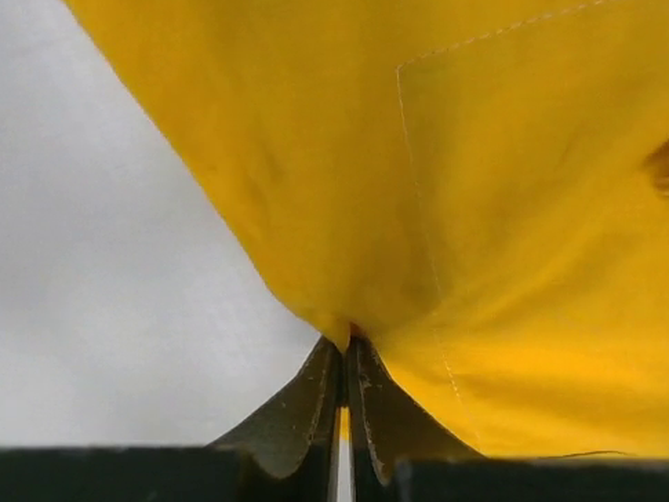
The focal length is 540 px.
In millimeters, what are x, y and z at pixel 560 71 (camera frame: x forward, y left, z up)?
(99, -42, 33)

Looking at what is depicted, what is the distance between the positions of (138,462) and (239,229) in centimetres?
9.0

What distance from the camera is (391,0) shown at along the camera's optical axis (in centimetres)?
9.3

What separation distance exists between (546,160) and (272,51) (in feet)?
0.192

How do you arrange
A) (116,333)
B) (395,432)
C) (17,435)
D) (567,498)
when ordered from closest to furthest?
1. (567,498)
2. (395,432)
3. (116,333)
4. (17,435)

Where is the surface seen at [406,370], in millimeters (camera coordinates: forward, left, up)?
(155, -21, -35)

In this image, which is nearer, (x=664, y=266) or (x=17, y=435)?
(x=664, y=266)

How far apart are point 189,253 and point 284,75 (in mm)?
47

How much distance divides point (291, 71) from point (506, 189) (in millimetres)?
51

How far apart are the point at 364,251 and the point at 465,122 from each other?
0.039 meters

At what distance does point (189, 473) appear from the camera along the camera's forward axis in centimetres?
3.3

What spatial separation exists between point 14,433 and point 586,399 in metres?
0.200

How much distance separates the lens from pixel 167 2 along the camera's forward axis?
9.3 cm

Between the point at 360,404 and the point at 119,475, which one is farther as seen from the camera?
the point at 360,404

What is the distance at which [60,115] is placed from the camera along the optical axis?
10.2 centimetres

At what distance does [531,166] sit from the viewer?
11.1 cm

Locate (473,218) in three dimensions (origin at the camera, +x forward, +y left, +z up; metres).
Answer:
(0.120, -0.031, 0.007)

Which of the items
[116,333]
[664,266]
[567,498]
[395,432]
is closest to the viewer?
[567,498]

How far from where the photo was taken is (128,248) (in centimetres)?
12.6

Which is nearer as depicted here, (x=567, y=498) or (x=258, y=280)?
(x=567, y=498)

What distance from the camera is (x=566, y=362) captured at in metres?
0.148

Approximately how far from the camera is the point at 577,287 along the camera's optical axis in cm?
13.2

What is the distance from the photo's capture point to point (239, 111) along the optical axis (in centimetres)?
10.8
